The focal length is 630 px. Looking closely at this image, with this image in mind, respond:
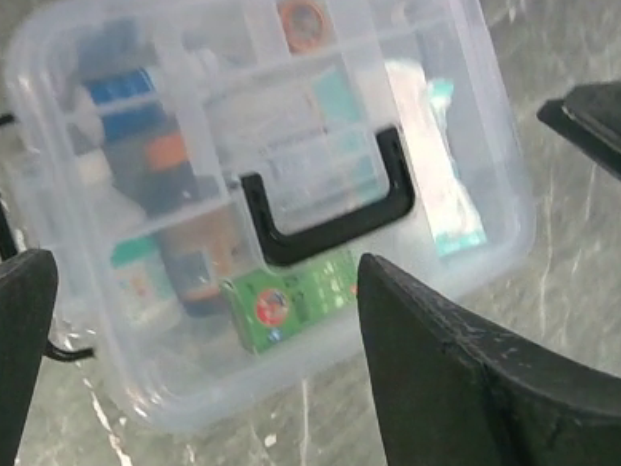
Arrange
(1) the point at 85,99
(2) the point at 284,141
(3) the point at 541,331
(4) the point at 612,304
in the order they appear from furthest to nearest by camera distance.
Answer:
1. (4) the point at 612,304
2. (3) the point at 541,331
3. (2) the point at 284,141
4. (1) the point at 85,99

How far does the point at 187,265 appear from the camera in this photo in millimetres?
239

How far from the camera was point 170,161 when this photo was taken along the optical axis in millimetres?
235

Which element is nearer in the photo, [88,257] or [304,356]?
[88,257]

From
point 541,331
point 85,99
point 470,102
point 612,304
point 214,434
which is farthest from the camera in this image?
point 612,304

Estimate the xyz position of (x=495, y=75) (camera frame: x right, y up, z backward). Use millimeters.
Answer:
(89, 76, -311)

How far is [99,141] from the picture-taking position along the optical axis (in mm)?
218

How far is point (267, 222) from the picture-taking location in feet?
0.807

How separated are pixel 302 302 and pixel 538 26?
0.369m

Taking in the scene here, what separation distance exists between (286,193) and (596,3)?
16.86 inches

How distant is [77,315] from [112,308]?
1.3cm

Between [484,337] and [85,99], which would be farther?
[85,99]

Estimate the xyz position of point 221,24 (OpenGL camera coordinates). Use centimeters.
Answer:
(-3.6, 8.4, -24.4)

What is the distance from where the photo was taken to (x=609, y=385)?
8.0cm

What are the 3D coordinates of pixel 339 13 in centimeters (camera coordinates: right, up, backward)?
(1.3, 9.8, -27.6)

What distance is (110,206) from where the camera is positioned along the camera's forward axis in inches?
8.73

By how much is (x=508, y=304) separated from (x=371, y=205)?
0.877ft

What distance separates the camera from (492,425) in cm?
7.8

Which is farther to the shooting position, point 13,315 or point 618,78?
point 618,78

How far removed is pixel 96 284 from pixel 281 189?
82mm

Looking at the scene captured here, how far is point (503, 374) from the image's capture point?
0.083 meters

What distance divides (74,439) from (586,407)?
32.8 centimetres

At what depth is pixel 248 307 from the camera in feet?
0.823
